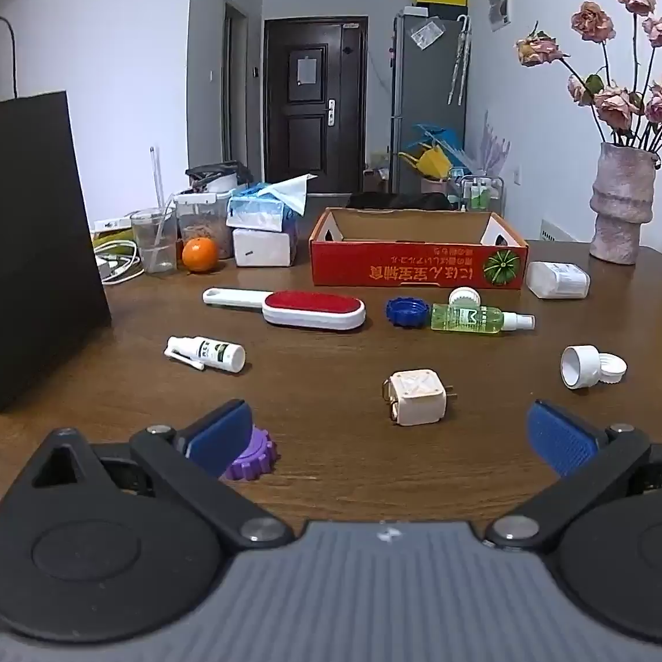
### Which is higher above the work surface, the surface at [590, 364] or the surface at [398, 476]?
It's the surface at [590, 364].

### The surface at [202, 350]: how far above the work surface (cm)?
Its height is 2.4 centimeters.

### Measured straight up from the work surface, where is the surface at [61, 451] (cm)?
Its height is 19.8 centimeters.

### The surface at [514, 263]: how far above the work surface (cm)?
Its height is 4.2 centimeters.

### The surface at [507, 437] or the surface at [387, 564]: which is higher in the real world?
The surface at [387, 564] is higher.

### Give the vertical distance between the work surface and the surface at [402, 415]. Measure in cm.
Its height is 1.5 centimeters.

